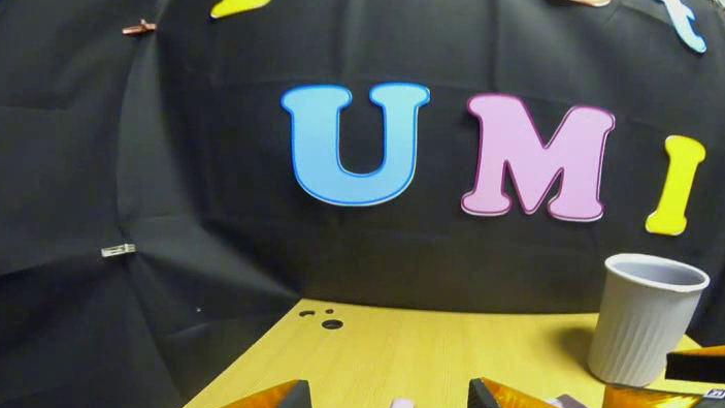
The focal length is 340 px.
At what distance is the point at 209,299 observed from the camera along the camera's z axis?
2.455 ft

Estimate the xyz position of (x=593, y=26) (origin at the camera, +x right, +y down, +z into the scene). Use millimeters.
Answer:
(442, -424, 444)

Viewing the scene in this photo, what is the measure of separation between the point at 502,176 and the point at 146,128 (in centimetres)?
79.9

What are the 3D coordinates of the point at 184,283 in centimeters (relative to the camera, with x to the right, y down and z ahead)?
(-45.2, 21.2, 71.9)

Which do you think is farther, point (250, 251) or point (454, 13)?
point (250, 251)

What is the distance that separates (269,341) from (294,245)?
10.30 inches

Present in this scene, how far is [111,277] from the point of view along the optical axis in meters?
0.592

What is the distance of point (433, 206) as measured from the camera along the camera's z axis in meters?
0.622

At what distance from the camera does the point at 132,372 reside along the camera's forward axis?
0.549m

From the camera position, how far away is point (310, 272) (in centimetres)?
72.5

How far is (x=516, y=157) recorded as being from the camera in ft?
1.823

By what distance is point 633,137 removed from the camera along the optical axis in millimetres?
482

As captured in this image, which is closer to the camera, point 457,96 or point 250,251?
point 457,96

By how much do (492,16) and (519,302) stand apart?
0.679m

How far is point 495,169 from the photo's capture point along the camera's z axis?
1.875 feet

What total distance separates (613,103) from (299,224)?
2.326ft

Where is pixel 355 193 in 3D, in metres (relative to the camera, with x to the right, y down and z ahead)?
(-0.014, -0.023, 0.638)

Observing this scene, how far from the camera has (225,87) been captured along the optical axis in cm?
62.4

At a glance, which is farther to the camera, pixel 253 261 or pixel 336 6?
pixel 253 261

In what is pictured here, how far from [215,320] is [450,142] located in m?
0.744

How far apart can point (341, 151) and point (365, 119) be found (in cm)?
8.3
